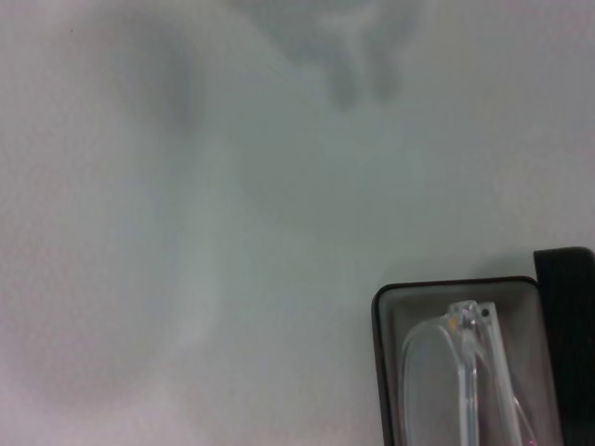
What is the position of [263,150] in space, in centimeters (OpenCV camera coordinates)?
(-1.9, -3.5, 26.6)

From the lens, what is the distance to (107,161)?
26.2 centimetres

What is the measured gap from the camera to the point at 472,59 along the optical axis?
10.99 inches

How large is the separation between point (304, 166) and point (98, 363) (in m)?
0.13

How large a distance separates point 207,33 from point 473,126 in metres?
0.14

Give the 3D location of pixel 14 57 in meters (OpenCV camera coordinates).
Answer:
(-0.139, -0.080, 0.272)

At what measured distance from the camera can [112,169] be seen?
0.26 metres

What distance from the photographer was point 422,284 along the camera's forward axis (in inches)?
9.66

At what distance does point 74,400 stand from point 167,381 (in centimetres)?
3.9

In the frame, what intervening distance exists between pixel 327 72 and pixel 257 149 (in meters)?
0.05

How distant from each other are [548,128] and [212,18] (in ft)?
0.56

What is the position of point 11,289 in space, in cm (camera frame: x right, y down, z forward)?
(-12.8, 2.8, 24.8)

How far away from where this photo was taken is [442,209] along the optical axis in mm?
262

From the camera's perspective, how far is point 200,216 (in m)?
0.26

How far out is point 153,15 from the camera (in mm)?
279

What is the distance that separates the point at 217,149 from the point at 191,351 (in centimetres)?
9.3

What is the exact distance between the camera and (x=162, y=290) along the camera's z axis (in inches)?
9.85

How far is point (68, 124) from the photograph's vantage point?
0.27 meters
